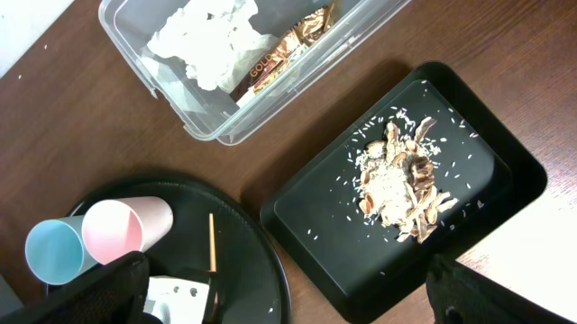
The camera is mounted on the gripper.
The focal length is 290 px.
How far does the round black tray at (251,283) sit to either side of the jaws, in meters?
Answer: left by 0.048
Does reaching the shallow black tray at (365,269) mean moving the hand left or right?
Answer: right
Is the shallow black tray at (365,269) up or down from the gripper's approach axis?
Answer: down
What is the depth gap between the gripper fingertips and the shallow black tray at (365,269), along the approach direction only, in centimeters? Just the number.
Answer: 20.7
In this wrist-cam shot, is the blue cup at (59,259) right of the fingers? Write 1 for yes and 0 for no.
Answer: 0
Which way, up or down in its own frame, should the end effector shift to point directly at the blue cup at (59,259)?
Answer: down
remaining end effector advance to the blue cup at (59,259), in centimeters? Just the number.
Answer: 19.2
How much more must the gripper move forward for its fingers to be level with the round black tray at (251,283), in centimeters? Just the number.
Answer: 21.5
